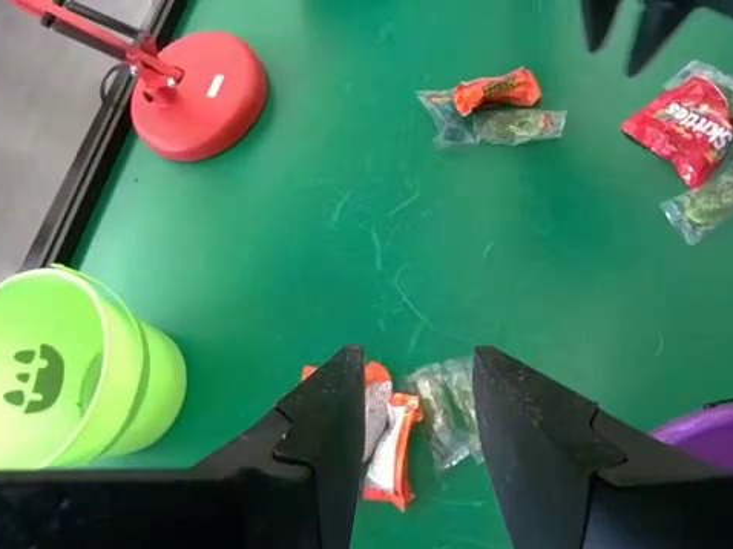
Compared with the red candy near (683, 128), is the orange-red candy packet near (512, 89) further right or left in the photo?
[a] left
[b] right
[a]
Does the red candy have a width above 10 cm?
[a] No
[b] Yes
[a]
